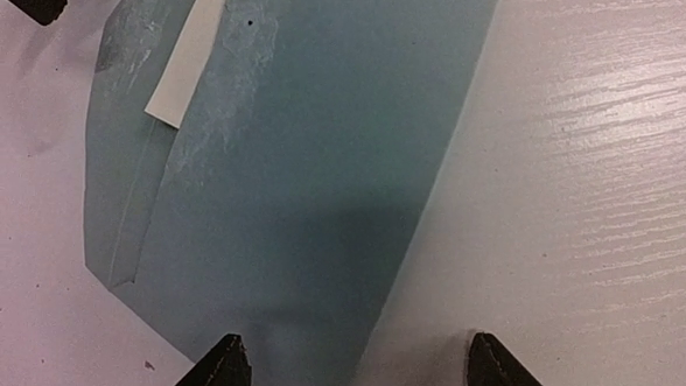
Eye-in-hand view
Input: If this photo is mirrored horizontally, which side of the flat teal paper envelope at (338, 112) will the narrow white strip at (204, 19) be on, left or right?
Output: right
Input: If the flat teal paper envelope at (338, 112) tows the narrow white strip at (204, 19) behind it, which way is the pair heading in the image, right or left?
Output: right
